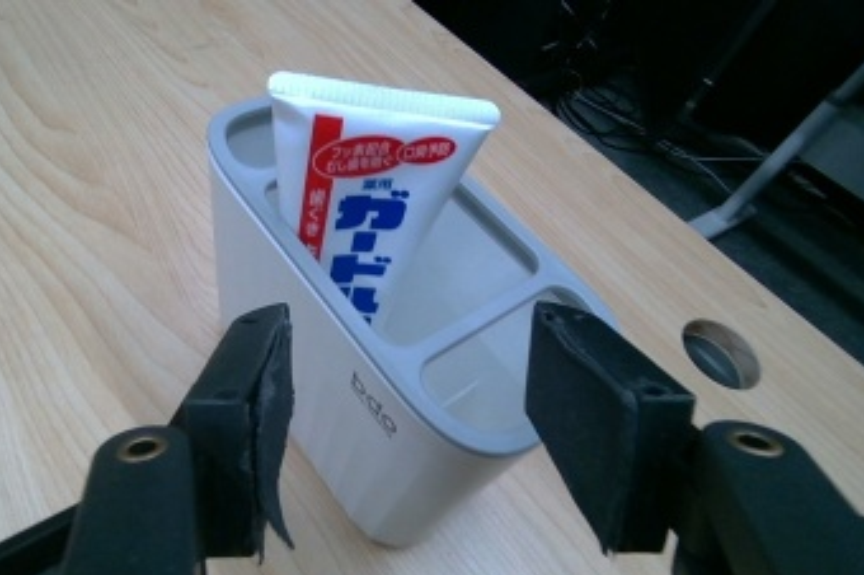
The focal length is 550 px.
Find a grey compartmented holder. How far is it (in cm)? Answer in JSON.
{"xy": [412, 428], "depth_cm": 14.6}
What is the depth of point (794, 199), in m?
1.76
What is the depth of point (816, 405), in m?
0.32
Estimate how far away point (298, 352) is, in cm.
19.0
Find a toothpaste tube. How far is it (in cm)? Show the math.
Pixel: (379, 146)
Edge pixels: (274, 115), (436, 215)
Span in the image = √((436 - 274)² + (215 - 115)²) = 190 px
Real span ≈ 5.4 cm
Depth = focal length · real span / span in the image = 550 · 5.4 / 190 = 15.6 cm
